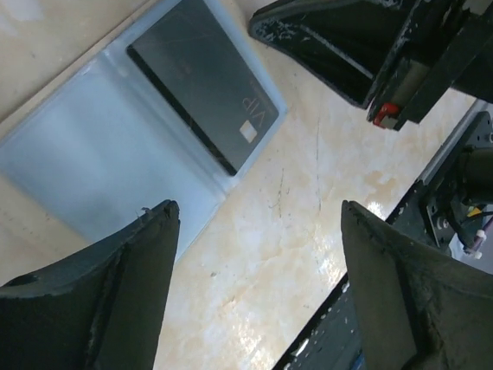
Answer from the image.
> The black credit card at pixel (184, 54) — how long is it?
Approx. 8.2 cm.
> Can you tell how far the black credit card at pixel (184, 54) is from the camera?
Approx. 18.6 cm.
